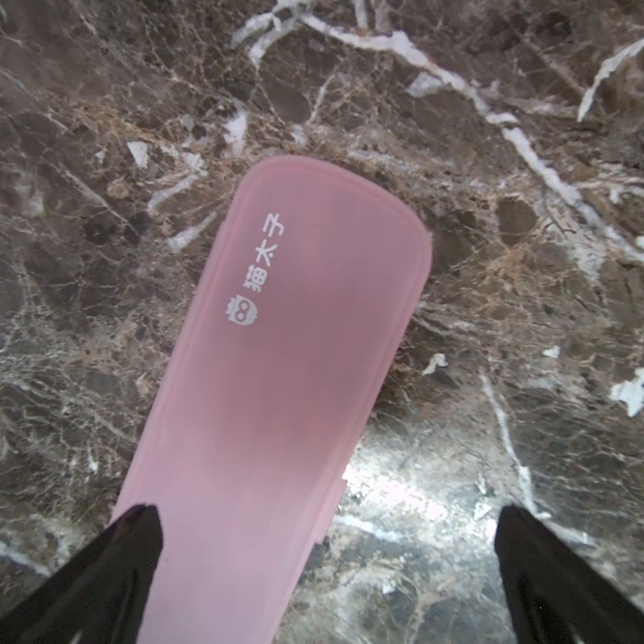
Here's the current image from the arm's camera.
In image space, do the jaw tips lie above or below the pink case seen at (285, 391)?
The jaw tips appear below the pink case seen at (285, 391) in the picture.
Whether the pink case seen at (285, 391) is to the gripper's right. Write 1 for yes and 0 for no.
0
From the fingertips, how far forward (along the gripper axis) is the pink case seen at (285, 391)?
Estimated 0.04 m.
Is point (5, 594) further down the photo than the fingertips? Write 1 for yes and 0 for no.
1.
